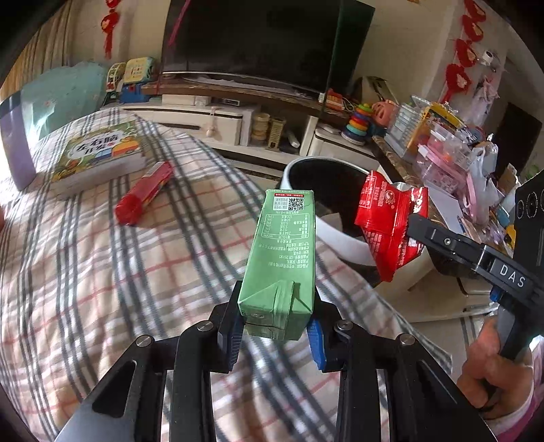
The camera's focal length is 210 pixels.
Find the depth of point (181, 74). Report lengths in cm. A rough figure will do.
101

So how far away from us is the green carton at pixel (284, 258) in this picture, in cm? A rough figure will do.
10

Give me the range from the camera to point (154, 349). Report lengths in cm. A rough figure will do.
6

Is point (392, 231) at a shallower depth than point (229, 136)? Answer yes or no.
Yes.

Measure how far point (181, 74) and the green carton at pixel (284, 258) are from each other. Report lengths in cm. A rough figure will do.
155

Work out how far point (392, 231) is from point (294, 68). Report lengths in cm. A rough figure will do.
124

